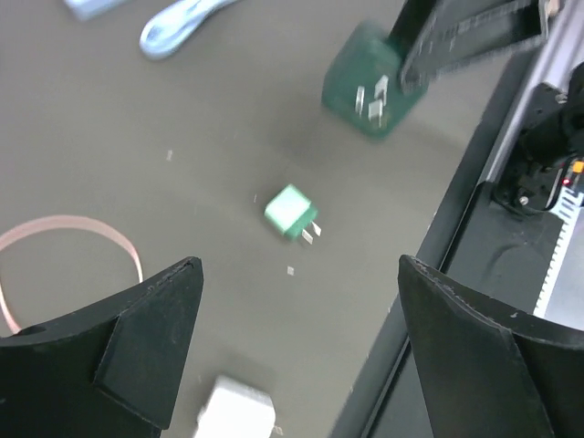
Measured from the camera, the closer of the surface at [295, 344] and the surface at [375, 68] is the surface at [375, 68].
Measured from the camera, the closer of the surface at [505, 103] and the surface at [474, 53] is the surface at [474, 53].
Measured from the camera, the closer of the surface at [95, 266] and the surface at [488, 246] is the surface at [95, 266].
